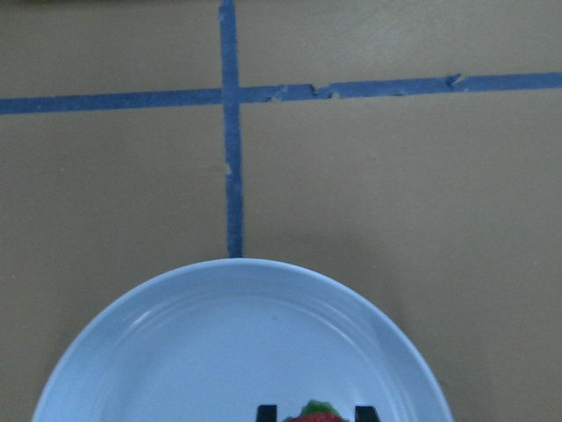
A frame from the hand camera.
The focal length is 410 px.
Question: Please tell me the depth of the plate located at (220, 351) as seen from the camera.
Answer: 218 mm

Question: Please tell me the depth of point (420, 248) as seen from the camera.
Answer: 226 mm

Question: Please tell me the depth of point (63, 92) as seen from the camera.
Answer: 241 mm

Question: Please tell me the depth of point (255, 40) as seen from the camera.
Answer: 244 mm

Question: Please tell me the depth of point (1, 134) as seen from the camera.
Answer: 238 mm

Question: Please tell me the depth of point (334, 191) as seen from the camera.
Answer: 231 mm

